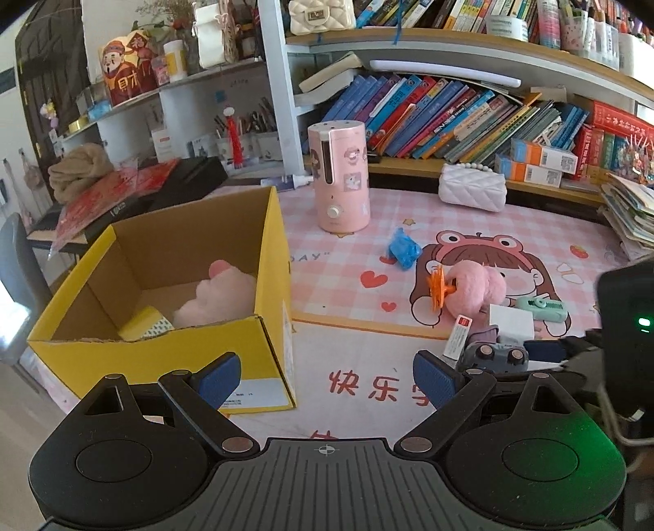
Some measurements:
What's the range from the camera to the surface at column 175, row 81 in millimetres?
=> approximately 622 mm
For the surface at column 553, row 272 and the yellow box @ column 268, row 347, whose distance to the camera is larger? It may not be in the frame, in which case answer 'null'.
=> the surface at column 553, row 272
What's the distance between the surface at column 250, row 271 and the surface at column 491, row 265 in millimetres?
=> approximately 328 mm
